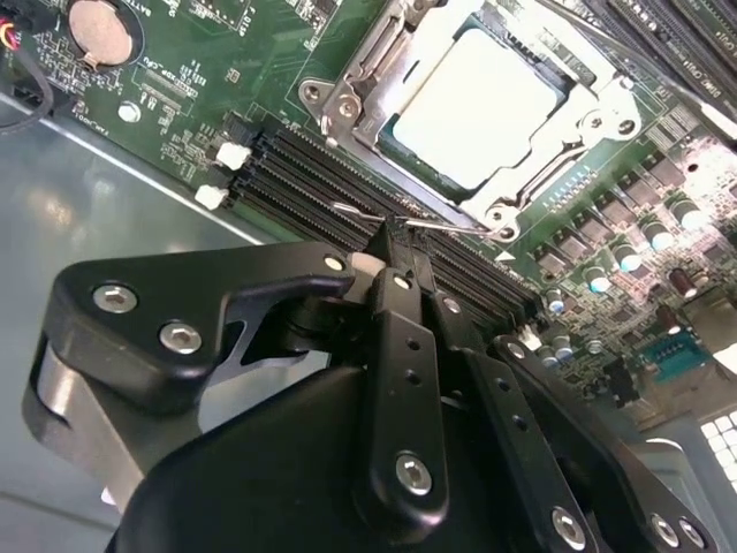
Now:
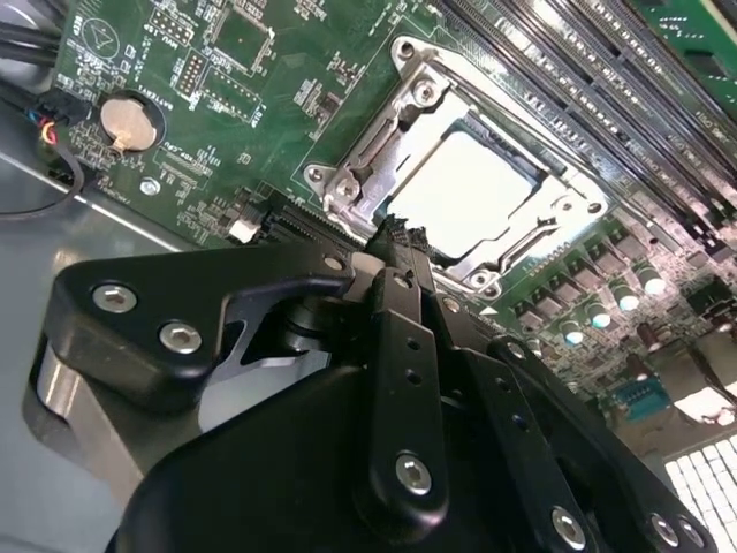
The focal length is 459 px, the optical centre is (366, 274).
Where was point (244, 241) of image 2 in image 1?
[234, 170]
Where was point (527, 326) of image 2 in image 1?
[548, 273]
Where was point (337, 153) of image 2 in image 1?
[337, 64]
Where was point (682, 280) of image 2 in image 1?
[723, 215]
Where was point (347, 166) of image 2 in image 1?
[347, 78]
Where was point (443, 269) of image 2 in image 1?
[456, 204]
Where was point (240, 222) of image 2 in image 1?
[227, 145]
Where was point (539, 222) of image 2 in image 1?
[563, 146]
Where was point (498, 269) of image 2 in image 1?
[516, 203]
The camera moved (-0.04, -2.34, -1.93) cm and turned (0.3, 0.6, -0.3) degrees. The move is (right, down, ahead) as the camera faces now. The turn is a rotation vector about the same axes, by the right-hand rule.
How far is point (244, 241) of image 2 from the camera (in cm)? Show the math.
Same point in image 1: (234, 170)
Lens distortion: small
Without the rotation = (234, 170) rotated by (-0.3, -0.6, 0.3) degrees = (229, 172)
Shift in y = 172 - 241 = -69 px
Pixels from centre = 172 - 274 = -102 px
Depth = (focal length × move down - pixels from centre × move ahead) / shift = (459 × (-2.34) - (-102) × (-1.93)) / (-69) = (-1074.06 - 196.86) / (-69) = -1270.92 / (-69) = 18.4 cm
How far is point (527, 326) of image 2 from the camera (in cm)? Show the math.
Same point in image 1: (548, 273)
Lens distortion: small
Without the rotation = (548, 273) rotated by (-0.3, -0.6, 0.3) degrees = (542, 276)
Shift in y = 276 - 326 = -50 px
Pixels from centre = 276 - 274 = 2 px
Depth = (focal length × move down - pixels from centre × move ahead) / shift = (459 × (-2.34) - 2 × (-1.93)) / (-50) = (-1074.06 - (-3.86)) / (-50) = -1070.2 / (-50) = 21.4 cm
